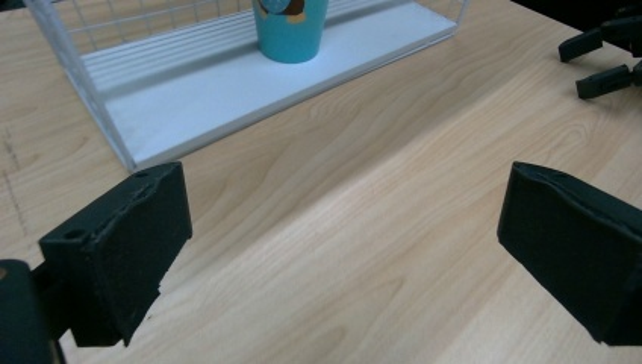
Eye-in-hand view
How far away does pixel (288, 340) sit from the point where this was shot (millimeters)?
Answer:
Roughly 179 millimeters.
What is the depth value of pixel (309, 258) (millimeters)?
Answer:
211 millimeters.
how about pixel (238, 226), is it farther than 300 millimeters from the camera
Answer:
No
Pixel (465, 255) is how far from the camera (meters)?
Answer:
I'd estimate 0.224 meters.
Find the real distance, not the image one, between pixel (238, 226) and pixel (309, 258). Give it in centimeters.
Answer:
They're about 5.2 centimeters apart.
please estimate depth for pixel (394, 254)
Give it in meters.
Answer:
0.219 meters or so.
